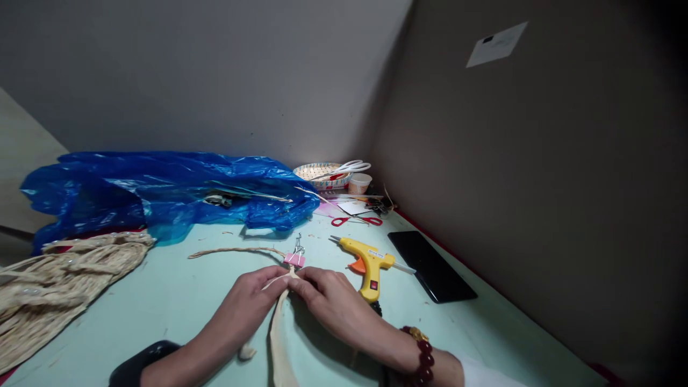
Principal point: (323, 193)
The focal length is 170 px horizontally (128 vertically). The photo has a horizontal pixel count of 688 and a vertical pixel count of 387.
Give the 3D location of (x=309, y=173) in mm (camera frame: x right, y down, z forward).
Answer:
(-46, -85, 539)

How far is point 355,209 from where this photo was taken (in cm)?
44.8

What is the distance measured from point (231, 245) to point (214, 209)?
0.129m

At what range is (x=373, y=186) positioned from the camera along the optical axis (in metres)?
0.550

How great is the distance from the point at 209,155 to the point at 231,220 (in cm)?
19.8

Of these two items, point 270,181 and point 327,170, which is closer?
point 270,181

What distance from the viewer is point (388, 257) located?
29.4 centimetres

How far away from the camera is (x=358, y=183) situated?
1.585 ft

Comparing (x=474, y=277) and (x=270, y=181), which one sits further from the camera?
(x=270, y=181)

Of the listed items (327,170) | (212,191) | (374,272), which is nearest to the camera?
(374,272)

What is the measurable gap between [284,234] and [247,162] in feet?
0.791

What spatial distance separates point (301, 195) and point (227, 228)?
184mm

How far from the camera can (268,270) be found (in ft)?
0.752

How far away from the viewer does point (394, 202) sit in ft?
1.542

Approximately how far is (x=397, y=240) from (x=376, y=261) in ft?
0.330

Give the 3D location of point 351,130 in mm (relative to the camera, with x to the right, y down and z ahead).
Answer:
(89, -268, 532)

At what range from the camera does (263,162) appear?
0.427 meters

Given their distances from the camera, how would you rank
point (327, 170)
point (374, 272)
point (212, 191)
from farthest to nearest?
1. point (327, 170)
2. point (212, 191)
3. point (374, 272)

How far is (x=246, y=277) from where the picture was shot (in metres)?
0.205

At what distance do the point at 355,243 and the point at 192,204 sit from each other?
1.204ft

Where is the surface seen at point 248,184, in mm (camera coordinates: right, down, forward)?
(-199, -33, 443)

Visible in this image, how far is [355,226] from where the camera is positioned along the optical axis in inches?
15.39
